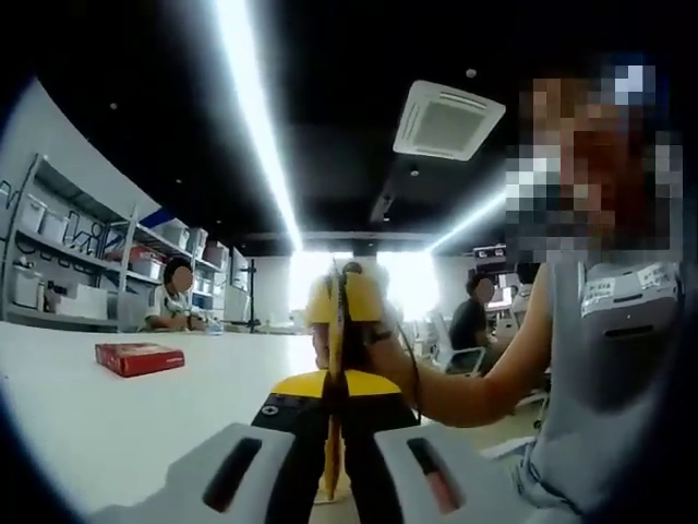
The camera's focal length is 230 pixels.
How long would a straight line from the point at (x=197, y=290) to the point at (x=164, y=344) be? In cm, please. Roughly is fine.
About 295cm.
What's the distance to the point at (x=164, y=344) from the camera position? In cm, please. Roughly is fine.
I'd say 79cm.
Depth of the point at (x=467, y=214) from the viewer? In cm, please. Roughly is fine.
388cm from the camera.
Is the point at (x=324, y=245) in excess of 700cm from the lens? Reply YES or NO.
NO
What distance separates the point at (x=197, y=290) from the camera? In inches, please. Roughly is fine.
Looks like 129in.
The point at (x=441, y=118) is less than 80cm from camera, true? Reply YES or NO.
NO
